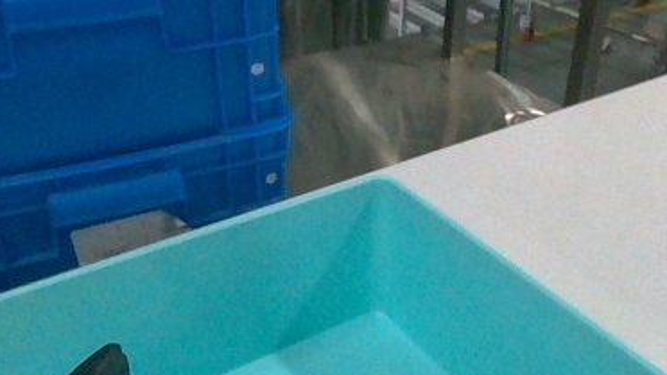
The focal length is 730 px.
- The blue box at x=531, y=361 is how far from the camera?
- Around 0.359 metres.
- wrist cam says up or down from the tool axis for the blue box at x=531, y=361?
- Down.
- Lateral offset, tool tip to the blue box at x=531, y=361?
- 0.073 metres right.
